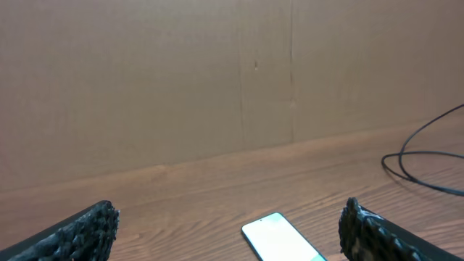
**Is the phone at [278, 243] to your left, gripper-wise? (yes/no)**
no

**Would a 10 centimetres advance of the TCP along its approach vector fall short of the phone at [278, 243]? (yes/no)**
yes

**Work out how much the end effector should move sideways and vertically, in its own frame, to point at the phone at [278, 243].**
6.6 centimetres to the right, then 22.6 centimetres down

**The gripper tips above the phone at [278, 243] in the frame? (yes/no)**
yes

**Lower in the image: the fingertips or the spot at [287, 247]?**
the spot at [287, 247]

